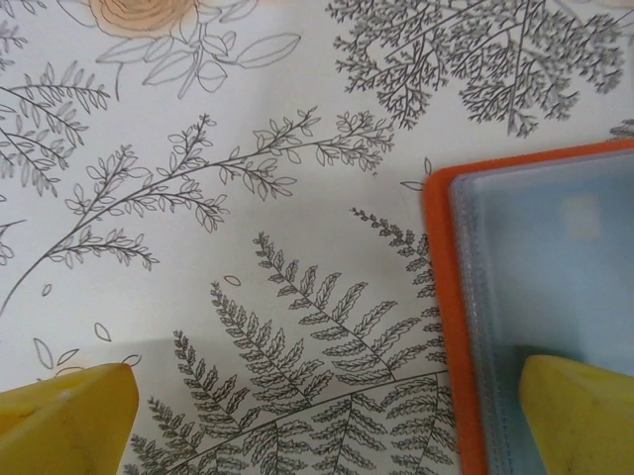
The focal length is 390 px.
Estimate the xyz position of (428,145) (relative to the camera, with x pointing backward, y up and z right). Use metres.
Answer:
(-0.112, 0.027, 0.031)

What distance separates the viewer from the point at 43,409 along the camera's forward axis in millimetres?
70

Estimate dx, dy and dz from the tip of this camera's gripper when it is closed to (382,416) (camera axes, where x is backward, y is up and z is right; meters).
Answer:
(-0.014, -0.016, 0.016)

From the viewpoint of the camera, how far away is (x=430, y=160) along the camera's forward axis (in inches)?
4.40

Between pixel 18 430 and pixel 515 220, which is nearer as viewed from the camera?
pixel 18 430

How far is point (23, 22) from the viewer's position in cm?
12.4

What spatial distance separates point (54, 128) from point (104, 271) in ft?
0.160

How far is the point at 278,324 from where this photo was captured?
0.367 ft

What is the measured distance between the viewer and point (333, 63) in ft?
0.379

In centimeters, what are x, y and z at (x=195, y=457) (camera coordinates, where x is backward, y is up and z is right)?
(-11.1, -6.4, -3.6)

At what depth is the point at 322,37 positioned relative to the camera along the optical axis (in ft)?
0.382

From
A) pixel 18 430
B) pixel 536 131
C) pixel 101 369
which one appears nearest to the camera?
pixel 18 430

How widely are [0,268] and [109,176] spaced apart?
0.147 feet

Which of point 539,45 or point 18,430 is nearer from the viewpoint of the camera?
point 18,430

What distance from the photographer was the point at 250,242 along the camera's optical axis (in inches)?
4.48

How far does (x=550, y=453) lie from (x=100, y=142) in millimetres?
146

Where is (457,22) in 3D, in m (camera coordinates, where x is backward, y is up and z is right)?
(-0.114, 0.064, 0.041)

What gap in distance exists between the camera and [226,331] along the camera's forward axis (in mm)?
113

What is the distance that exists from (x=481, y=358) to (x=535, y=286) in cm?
2.4

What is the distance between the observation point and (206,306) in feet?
0.373

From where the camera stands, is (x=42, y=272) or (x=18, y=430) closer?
(x=18, y=430)

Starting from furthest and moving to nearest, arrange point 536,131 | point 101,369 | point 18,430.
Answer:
point 536,131 → point 101,369 → point 18,430

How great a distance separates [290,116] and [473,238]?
63 millimetres

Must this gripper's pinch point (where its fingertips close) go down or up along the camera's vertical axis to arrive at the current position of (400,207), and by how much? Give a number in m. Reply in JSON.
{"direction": "up", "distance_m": 0.043}

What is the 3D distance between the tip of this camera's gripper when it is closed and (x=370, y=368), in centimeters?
2.0

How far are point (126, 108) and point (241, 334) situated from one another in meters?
0.079

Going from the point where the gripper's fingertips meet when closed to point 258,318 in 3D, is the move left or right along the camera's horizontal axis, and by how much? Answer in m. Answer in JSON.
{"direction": "left", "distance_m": 0.020}
